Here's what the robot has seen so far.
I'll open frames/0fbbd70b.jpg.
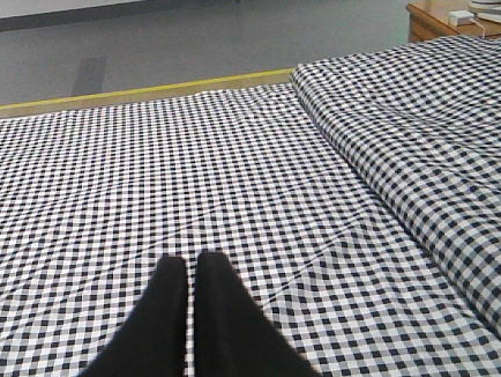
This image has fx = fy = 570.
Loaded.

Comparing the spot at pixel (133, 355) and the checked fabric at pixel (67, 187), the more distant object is the checked fabric at pixel (67, 187).
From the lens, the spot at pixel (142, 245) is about 91cm away.
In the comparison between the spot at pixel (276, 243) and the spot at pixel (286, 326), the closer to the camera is the spot at pixel (286, 326).
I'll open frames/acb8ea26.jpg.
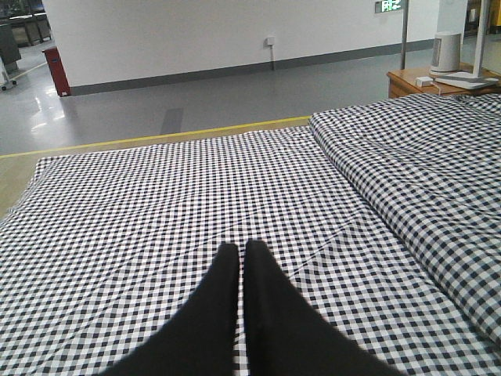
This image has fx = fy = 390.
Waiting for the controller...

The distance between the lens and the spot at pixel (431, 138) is 108cm.
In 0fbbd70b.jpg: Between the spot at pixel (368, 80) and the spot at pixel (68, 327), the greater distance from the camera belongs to the spot at pixel (368, 80).
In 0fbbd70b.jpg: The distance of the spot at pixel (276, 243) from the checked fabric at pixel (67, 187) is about 46cm.
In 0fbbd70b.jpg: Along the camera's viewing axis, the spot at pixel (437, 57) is 130cm out.
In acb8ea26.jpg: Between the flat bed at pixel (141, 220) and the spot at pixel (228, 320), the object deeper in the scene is the flat bed at pixel (141, 220).
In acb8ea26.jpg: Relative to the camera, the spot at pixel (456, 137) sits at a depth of 104cm.
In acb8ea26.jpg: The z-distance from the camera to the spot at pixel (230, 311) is 8cm.
